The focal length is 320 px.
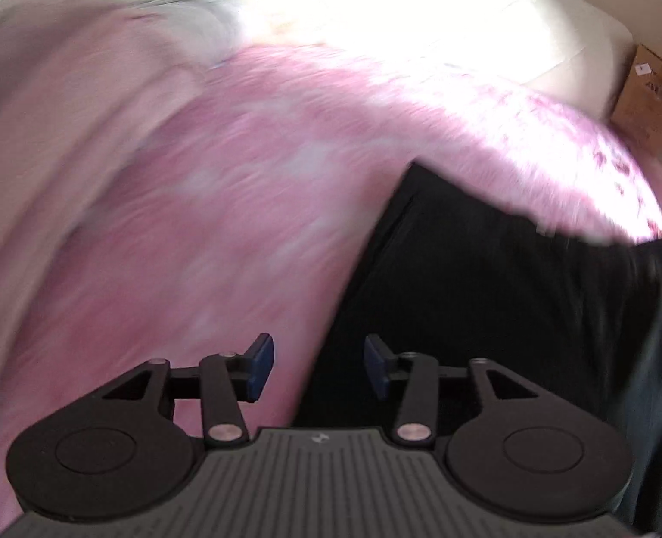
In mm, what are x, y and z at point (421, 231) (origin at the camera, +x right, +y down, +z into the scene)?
(78, -32, 269)

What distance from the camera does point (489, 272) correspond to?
0.25m

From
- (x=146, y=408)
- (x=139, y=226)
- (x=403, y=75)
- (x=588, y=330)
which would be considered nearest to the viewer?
(x=146, y=408)

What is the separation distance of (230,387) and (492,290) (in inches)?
8.81

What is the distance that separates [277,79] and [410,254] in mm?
362

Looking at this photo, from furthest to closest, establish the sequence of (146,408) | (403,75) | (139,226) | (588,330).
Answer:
(403,75) > (139,226) > (588,330) > (146,408)

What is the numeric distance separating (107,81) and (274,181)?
0.25m

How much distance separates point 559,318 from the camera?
21.9 centimetres

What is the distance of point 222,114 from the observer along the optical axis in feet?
1.26

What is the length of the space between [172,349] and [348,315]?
14.0 cm

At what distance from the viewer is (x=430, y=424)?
0.210ft

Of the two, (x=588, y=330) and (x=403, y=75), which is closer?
(x=588, y=330)

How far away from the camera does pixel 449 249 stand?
0.26 meters

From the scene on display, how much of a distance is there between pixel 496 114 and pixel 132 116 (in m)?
0.51

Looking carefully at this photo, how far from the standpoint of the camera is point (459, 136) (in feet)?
1.13

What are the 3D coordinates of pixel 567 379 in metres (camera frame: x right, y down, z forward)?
(0.189, 0.088, 0.192)

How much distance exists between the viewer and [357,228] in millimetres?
278

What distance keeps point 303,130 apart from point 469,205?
0.680ft

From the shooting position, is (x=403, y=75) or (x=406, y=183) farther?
(x=403, y=75)

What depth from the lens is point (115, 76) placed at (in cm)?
27.0

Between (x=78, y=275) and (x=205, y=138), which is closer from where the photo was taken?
(x=78, y=275)

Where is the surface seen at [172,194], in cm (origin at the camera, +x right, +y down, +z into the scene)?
(-17.0, -8.0, 30.7)

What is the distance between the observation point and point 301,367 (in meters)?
0.22
